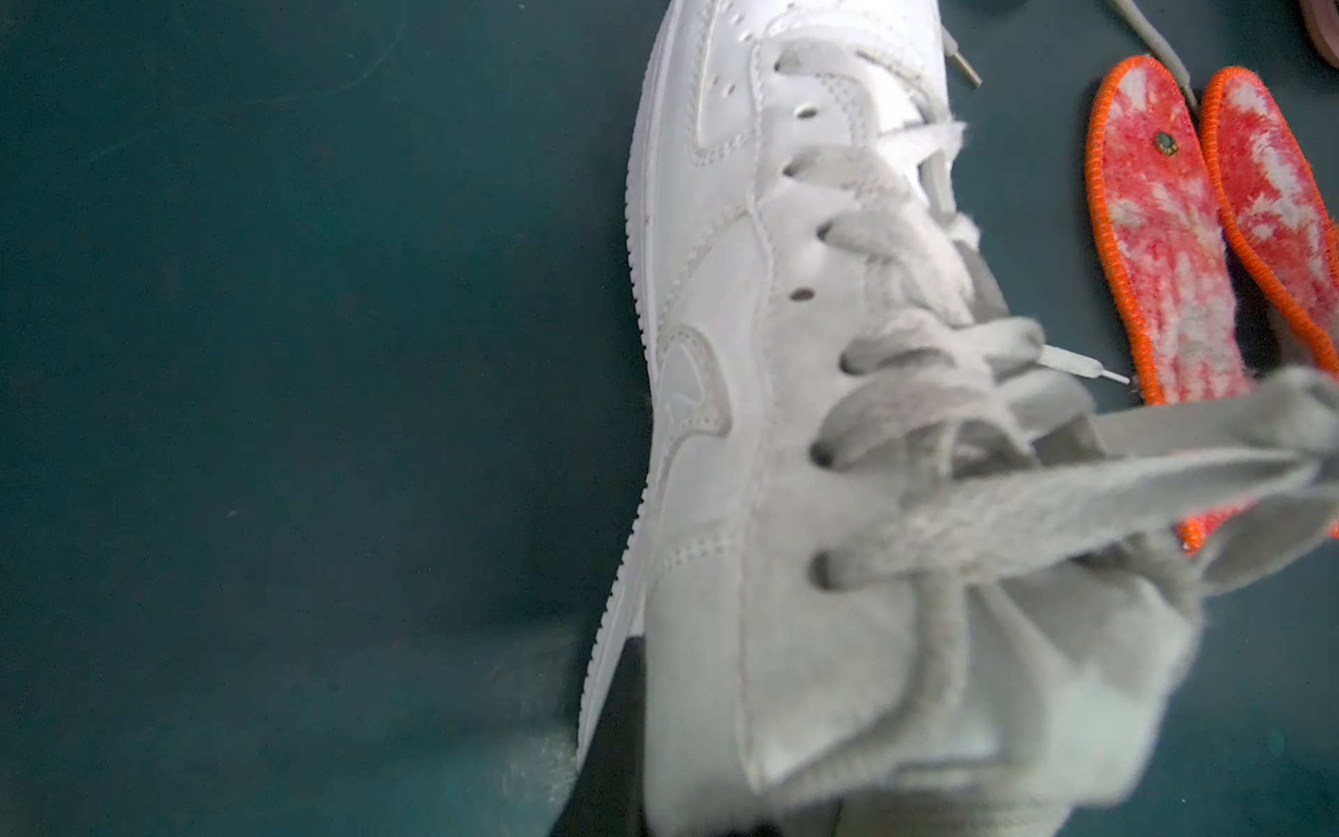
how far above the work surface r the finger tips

0.064 m.

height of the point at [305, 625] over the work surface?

0.000 m.

